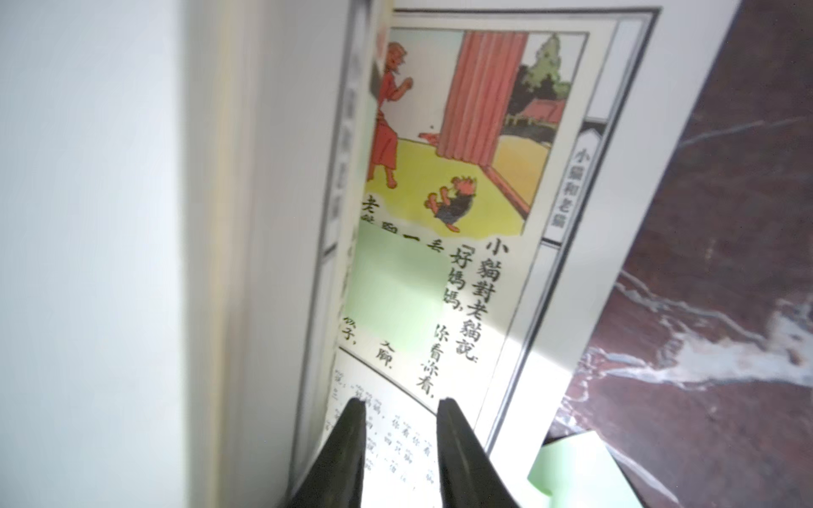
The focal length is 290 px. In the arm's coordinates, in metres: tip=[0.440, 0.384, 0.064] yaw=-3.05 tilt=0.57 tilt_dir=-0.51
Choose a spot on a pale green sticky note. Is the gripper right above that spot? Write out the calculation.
Pale green sticky note: at (399, 277)
Spot straight below the gripper: (446, 350)
Gap right in the picture ≈ -0.024 m
Gap up in the picture ≈ 0.030 m
Picture right, in the arm's axes = (cos(yaw), sin(yaw)) = (cos(-3.05), sin(-3.05)) = (-0.996, -0.091)
Picture up, in the arm's axes = (-sin(yaw), cos(yaw)) = (0.091, -0.996)
Move = gap right * picture right + gap up * picture up = -0.024 * (-0.996, -0.091) + 0.030 * (0.091, -0.996) = (0.027, -0.028) m
Goal = tip + move = (0.440, 0.384) + (0.027, -0.028) = (0.467, 0.356) m
Length of the move = sqrt(0.027^2 + (-0.028)^2) = 0.039 m
Lined up (within 0.02 m)? 0.039 >= 0.02, so no
